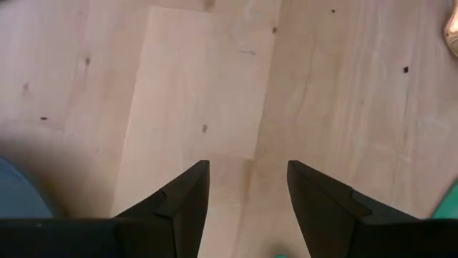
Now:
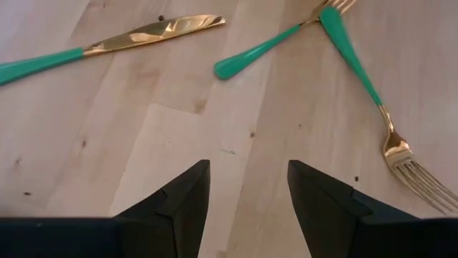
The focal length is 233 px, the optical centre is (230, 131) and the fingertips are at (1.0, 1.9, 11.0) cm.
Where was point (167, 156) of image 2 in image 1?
[179, 65]
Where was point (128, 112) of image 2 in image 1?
[128, 20]
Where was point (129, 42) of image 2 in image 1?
out of view
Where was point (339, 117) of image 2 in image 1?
out of view
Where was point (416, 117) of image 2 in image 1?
out of view
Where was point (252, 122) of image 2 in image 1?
[273, 15]
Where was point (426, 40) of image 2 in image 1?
out of view
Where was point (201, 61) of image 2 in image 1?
out of view
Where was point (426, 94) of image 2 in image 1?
out of view
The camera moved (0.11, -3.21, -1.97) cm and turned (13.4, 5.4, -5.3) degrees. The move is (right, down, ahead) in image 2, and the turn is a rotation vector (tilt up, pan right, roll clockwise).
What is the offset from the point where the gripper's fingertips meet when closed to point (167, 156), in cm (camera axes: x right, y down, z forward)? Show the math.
Match in image 1: (179, 65)
Lens distortion: small
Corrected for the turn = (179, 65) rotated by (-13.4, -5.4, 5.3) degrees = (162, 115)
Shift in y = 115 − 156 = -41 px
Pixels from centre = 115 − 131 = -16 px
Depth = (focal length × move down − pixels from centre × move ahead) / shift = (233 × (-3.21) − (-16) × (-1.97)) / (-41) = (-747.93 − 31.52) / (-41) = -779.45 / (-41) = 19.0 cm
Right of the camera = (x − centre x) × depth / focal length = (167 − 230) × 19.0 / 233 = -5.1 cm
Down from the camera = (y − centre y) × depth / focal length = (156 − 131) × 19.0 / 233 = 2.0 cm
Offset = (right, down, depth) − fingertips = (-5.1, 2.0, 19.0) − (1.0, 1.9, 11.0) = (-6.1, 0.1, 8.0) cm
Between the fingers? no
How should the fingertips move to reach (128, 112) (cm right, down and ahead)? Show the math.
Match in image 1: (128, 20)
Lens distortion: small
Corrected for the turn = (128, 20) rotated by (-13.4, -5.4, 5.3) degrees = (119, 69)
Shift in y = 69 − 112 = -43 px
Pixels from centre = 69 − 131 = -62 px
Depth = (focal length × move down − pixels from centre × move ahead) / shift = (233 × (-3.21) − (-62) × (-1.97)) / (-43) = (-747.93 − 122.14) / (-43) = -870.07 / (-43) = 20.2 cm
Right of the camera = (x − centre x) × depth / focal length = (128 − 230) × 20.2 / 233 = -8.8 cm
Down from the camera = (y − centre y) × depth / focal length = (112 − 131) × 20.2 / 233 = -1.6 cm
Offset = (right, down, depth) − fingertips = (-8.8, -1.6, 20.2) − (1.0, 1.9, 11.0) = (-9.8, -3.5, 9.2) cm
Between the fingers? no
